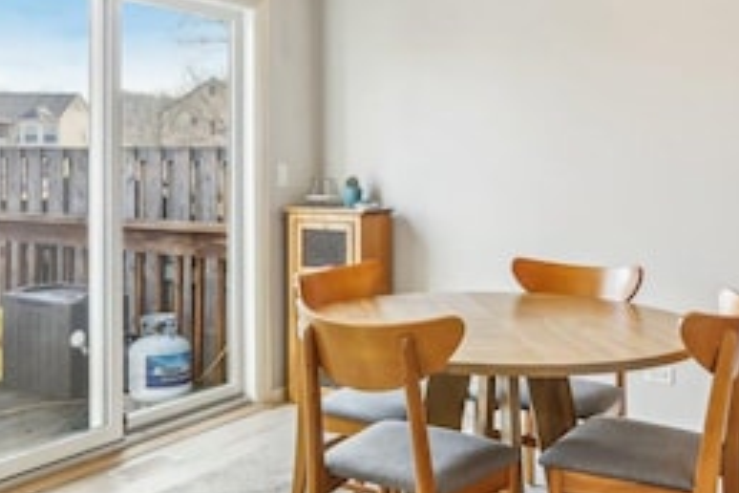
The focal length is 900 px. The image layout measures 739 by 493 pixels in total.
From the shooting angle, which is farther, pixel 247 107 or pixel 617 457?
pixel 247 107

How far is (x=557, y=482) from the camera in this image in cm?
246

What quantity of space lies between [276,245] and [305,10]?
1.31 metres

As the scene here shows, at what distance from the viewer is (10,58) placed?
3539 mm

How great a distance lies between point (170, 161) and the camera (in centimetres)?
439

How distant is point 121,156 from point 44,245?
19.5 inches

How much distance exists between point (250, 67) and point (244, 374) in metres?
1.61

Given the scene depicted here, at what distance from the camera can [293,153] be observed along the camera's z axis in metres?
4.93

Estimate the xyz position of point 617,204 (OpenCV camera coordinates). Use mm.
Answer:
(1141, -202, 4140)

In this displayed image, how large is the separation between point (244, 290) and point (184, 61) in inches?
48.5

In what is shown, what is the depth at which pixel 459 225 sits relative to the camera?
463 cm

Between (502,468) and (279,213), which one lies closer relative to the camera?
(502,468)

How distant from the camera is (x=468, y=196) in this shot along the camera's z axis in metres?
4.59

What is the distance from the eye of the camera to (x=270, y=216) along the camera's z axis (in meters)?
4.79

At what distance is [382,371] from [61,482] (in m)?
2.03

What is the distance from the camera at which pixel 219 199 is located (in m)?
4.67

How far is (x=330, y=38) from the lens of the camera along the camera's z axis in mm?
5005

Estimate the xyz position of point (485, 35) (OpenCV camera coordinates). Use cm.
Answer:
(58, -106, 444)

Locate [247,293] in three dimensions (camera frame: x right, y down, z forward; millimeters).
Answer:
(-637, 233, 4789)

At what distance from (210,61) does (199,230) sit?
2.82 ft
